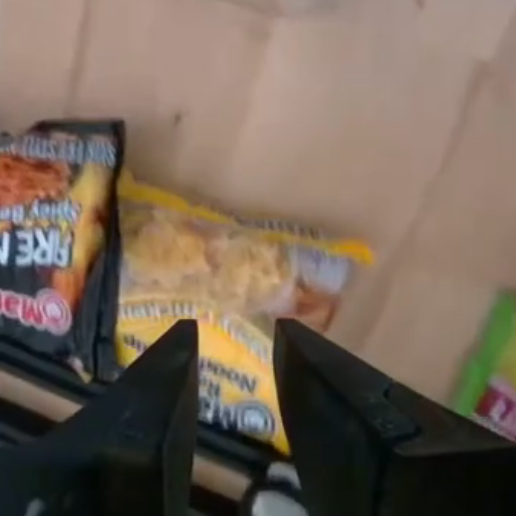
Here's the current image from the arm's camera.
* **depth reading for the dark orange-printed packet seen at <5, 196>:** 23.5 cm.
* **the dark orange-printed packet seen at <5, 196> left-right offset relative to the gripper:** Left 10.4 cm.
* **the dark orange-printed packet seen at <5, 196> vertical offset from gripper line, tool frame:** Up 0.2 cm.
* **camera depth of the yellow packet seen at <225, 269>:** 22.1 cm.
